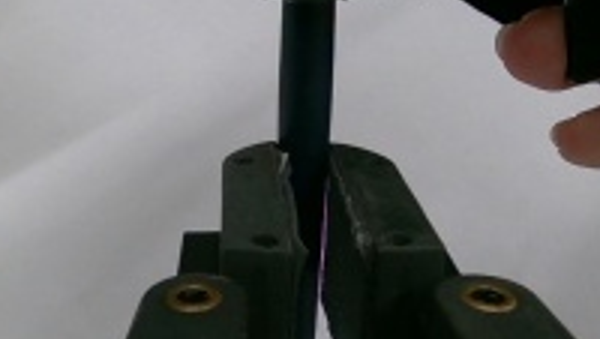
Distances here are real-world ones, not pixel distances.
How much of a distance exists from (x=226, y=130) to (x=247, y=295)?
203 mm

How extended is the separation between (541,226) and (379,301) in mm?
245

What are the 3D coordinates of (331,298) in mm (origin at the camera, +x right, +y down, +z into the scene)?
(5, 20, 101)

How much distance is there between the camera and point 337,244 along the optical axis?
0.318 feet

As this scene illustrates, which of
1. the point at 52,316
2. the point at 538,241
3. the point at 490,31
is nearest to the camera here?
the point at 52,316

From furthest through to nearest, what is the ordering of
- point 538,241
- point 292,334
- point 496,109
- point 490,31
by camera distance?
point 490,31
point 496,109
point 538,241
point 292,334

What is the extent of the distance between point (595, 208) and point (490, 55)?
114 mm

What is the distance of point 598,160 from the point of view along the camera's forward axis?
0.163 meters

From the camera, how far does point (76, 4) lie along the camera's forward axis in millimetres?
301

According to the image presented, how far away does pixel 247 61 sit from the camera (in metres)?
0.315

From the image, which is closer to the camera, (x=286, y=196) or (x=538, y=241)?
(x=286, y=196)

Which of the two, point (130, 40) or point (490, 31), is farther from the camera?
point (490, 31)

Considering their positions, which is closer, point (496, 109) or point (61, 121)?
point (61, 121)

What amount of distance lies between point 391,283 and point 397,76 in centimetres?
27.6

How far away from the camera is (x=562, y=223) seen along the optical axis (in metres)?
0.311

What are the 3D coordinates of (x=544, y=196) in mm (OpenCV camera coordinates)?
(117, 13, 321)

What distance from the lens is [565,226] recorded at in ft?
1.019

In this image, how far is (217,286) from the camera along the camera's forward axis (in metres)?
0.074

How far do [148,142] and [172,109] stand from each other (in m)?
0.024

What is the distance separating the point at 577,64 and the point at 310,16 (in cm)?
8.3

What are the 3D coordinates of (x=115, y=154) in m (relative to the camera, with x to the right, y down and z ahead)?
(-0.072, -0.006, 0.248)

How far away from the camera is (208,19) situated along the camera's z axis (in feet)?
1.074

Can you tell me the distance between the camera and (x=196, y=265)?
0.294ft
